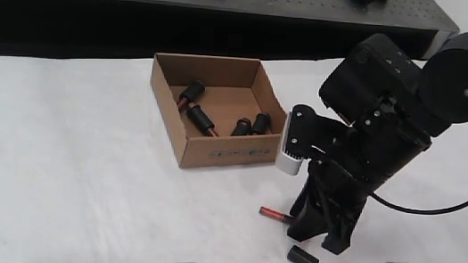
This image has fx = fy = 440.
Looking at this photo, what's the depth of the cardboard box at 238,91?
I'd estimate 64 cm.

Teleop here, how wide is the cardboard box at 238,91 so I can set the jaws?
Around 16 cm, I'd say.

